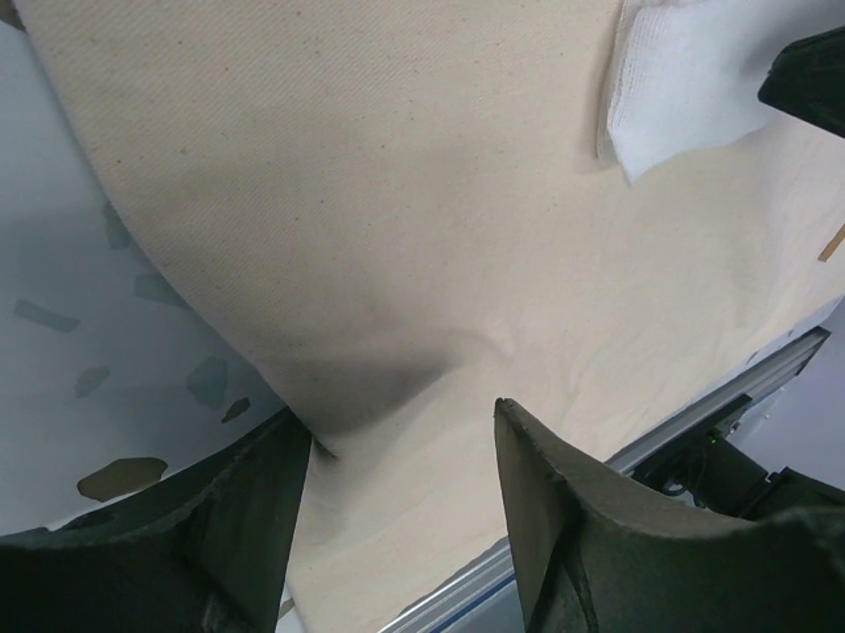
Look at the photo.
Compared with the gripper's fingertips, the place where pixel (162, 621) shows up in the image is lower.
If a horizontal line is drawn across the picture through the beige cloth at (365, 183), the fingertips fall below it.
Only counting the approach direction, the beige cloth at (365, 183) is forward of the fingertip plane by 0.019m.
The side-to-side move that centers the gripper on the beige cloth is 0.006m left.
